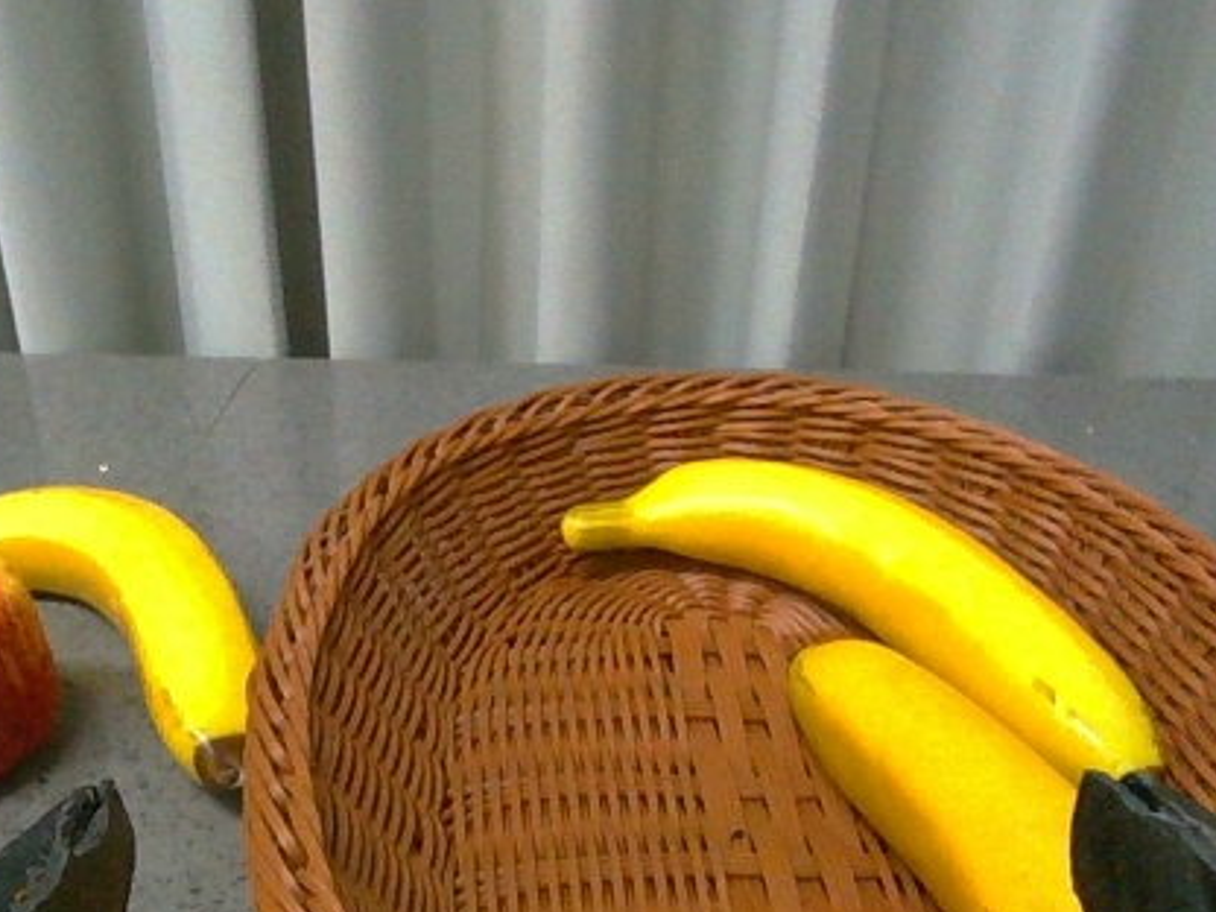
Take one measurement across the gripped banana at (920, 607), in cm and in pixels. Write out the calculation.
Real size ≈ 16.5 cm
Opposite edges: (651, 483), (1147, 713)
Apparent size = √((1147 − 651)² + (713 − 483)²) = 547 px
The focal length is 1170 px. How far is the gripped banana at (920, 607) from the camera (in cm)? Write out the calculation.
Depth = focal length × real size ÷ apparent size = 1170 × 16.5 ÷ 547 = 35.3 cm
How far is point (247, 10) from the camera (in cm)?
54.6
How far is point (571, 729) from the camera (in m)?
0.336
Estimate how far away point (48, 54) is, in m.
0.580
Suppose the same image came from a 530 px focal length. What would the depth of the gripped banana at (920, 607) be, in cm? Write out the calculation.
Depth = focal length × real size ÷ apparent size = 530 × 16.5 ÷ 547 = 16.0 cm
